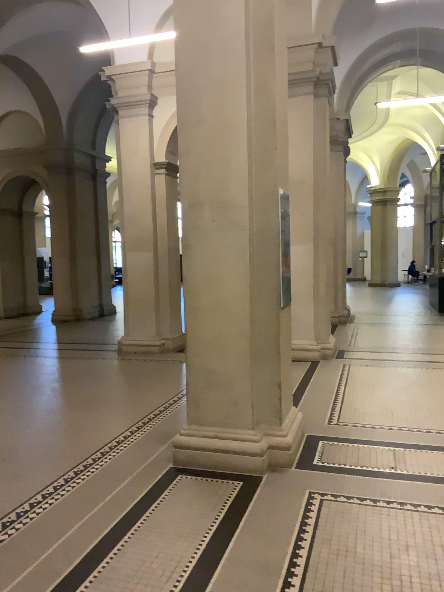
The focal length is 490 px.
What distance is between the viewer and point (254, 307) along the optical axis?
3.69m

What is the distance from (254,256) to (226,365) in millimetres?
840

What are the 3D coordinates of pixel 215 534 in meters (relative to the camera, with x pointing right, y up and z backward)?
(-0.03, -1.38, -2.77)

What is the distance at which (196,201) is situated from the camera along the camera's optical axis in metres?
3.66

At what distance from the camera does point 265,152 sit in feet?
11.9

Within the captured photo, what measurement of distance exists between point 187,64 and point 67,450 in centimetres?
315

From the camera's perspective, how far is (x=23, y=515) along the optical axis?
3002 millimetres

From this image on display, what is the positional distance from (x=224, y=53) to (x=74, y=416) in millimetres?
3500

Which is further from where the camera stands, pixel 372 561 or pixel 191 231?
pixel 191 231

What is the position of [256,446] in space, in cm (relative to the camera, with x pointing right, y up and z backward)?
(26, -115, -361)

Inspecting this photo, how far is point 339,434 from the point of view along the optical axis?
13.7ft

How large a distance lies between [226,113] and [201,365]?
1.87m

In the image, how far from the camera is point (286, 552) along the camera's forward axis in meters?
2.59

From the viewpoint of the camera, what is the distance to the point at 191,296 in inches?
147

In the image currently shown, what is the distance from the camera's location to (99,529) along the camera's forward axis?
112 inches

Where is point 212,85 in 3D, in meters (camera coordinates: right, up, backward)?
(-0.06, 1.48, -3.57)

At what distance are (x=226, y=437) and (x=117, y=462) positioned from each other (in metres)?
0.85

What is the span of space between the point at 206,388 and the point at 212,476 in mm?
631

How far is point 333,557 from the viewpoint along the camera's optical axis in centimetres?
253

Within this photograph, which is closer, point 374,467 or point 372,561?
point 372,561
